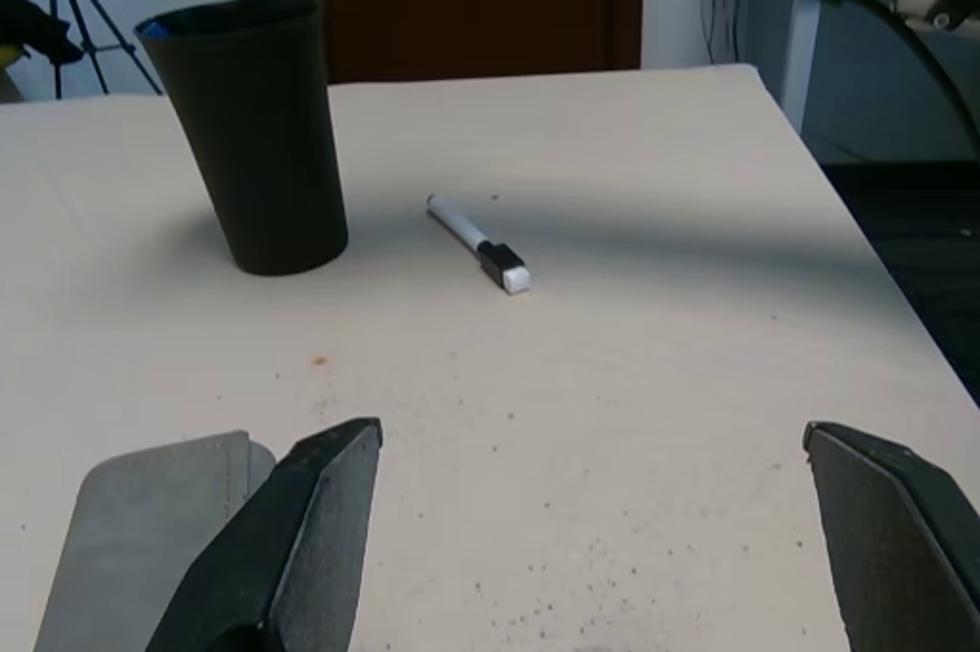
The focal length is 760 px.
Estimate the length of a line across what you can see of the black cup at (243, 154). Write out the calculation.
Actual span ≈ 13.2 cm
Edge pixels: (227, 3), (257, 275)
Span in pixels = √((257 - 227)² + (275 - 3)²) = 274 px
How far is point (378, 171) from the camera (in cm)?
48.0
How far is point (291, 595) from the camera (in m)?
0.081
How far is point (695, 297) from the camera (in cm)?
32.9
